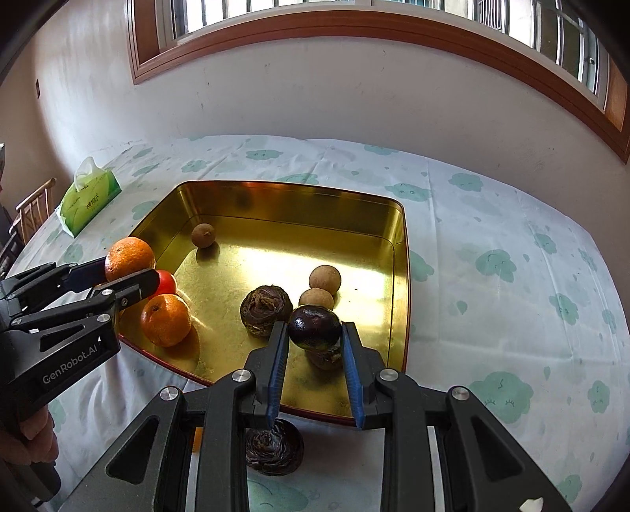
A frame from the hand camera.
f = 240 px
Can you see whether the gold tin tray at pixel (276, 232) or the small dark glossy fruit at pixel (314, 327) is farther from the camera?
the gold tin tray

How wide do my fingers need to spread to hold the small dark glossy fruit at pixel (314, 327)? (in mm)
26 mm

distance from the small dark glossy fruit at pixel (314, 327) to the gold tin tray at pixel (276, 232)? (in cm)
15.5 cm

